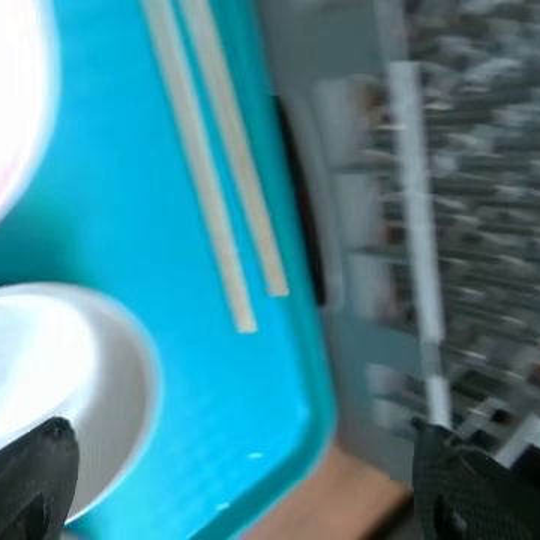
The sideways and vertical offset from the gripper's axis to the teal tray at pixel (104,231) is 3.0 inches left and 0.9 inches down.
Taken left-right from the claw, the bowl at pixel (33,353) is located 4.3 inches left.
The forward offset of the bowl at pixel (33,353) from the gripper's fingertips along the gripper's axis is 5.3 inches.
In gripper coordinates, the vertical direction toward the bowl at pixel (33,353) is down.
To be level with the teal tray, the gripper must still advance 6.8 inches.
